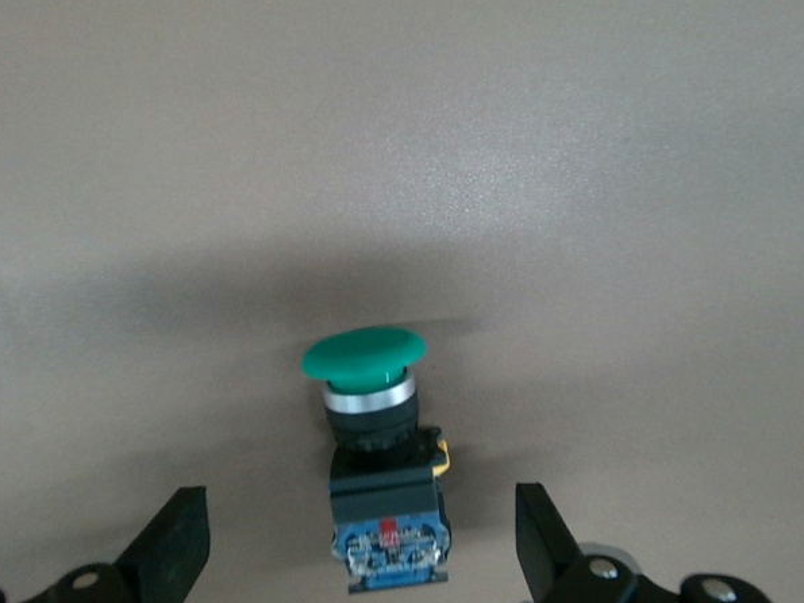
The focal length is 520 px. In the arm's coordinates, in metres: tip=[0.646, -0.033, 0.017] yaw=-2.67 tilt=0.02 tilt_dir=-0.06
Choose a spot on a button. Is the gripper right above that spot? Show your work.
Button: pixel (373, 444)
Spot straight below the gripper: (362, 494)
Offset right in the image: about 0.004 m
Offset up in the image: about 0.015 m
Image right, in the arm's axes = (cos(yaw), sin(yaw)) = (cos(-2.67), sin(-2.67)) = (-0.891, -0.454)
Image up, in the arm's axes = (-sin(yaw), cos(yaw)) = (0.454, -0.891)
Move = offset right * image right + offset up * image up = 0.004 * (-0.891, -0.454) + 0.015 * (0.454, -0.891) = (0.003, -0.015) m
Goal = tip + move = (0.646, -0.033) + (0.003, -0.015) = (0.649, -0.048) m
Length of the move = sqrt(0.003^2 + (-0.015)^2) = 0.015 m
Lined up (within 0.02 m)? 0.015 < 0.02, so yes
